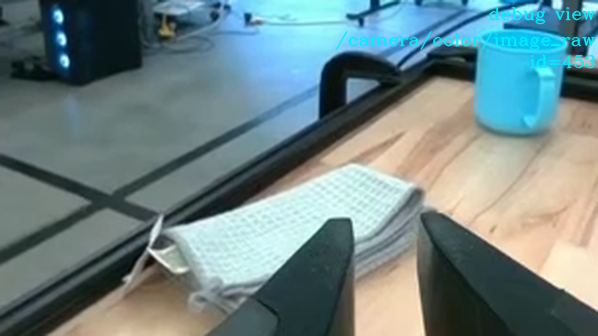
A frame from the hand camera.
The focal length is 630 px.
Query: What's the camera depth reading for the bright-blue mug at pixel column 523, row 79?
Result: 59.9 cm
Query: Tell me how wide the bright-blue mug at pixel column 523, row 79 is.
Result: 8.5 cm
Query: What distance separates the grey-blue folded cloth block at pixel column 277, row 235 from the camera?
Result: 42.4 cm
